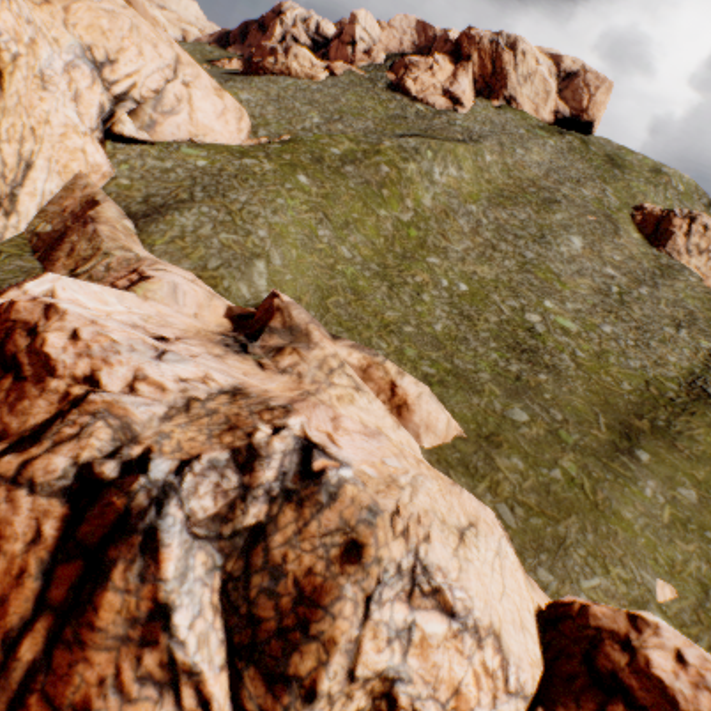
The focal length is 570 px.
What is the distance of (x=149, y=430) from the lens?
14695mm

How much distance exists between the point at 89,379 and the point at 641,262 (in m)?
53.9

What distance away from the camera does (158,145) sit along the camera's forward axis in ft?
132

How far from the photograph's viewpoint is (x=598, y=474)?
2627 centimetres

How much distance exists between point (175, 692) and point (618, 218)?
65.1 m

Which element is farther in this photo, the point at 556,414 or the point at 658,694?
the point at 556,414

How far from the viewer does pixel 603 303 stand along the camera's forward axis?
149ft

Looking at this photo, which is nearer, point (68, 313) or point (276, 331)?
point (68, 313)

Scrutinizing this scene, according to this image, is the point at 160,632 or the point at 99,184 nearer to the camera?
the point at 160,632

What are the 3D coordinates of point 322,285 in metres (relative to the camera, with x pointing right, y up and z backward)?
(-1.86, 4.49, -34.93)

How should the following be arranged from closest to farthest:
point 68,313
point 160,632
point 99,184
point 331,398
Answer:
point 160,632 → point 68,313 → point 331,398 → point 99,184

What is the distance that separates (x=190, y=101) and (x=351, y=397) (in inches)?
1237

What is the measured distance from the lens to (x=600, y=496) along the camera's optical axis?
25022 millimetres

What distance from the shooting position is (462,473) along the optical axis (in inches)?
973

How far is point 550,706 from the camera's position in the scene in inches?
548

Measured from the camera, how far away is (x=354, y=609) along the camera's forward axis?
12498 mm

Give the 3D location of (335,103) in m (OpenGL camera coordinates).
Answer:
(-2.48, 33.26, -71.55)

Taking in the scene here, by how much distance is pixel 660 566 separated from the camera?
22537 millimetres

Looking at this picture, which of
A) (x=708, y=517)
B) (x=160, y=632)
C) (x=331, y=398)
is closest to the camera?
(x=160, y=632)

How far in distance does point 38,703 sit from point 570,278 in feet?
150

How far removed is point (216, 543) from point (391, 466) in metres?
4.67

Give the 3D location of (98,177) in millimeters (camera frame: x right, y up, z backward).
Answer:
(-15267, 10908, -34836)

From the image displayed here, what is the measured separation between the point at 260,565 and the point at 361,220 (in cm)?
3319
